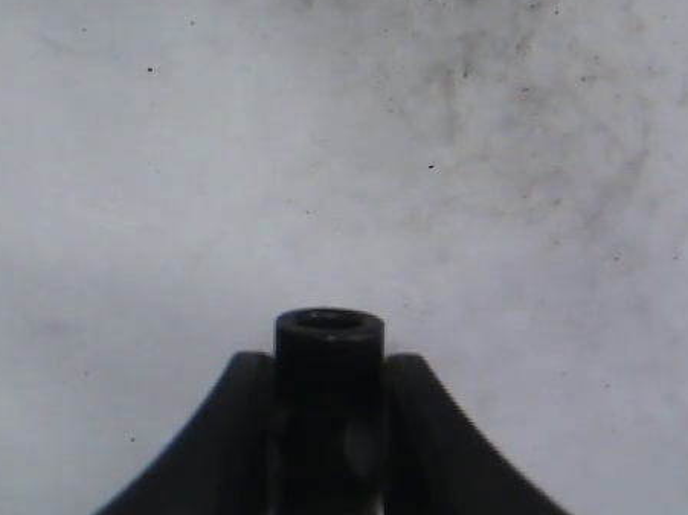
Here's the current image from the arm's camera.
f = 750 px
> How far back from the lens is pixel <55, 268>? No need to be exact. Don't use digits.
Twenty-five centimetres
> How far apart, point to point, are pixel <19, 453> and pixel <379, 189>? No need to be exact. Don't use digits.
Fifteen centimetres
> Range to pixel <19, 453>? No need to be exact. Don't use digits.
Twenty-five centimetres
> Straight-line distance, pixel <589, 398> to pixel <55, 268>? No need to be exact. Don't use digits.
Twenty-one centimetres
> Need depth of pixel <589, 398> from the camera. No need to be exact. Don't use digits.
Thirty-one centimetres
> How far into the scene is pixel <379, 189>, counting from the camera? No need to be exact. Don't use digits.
Twenty-eight centimetres
